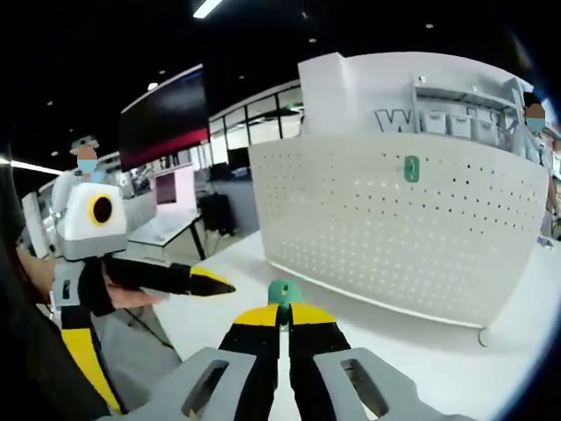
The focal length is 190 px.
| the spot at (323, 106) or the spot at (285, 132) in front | The spot at (323, 106) |
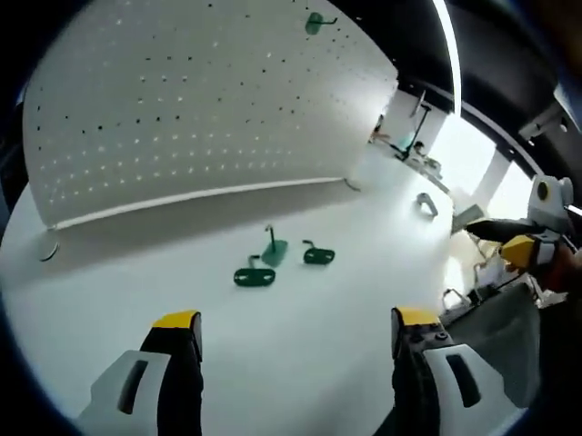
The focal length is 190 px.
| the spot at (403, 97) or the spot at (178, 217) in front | The spot at (178, 217) |
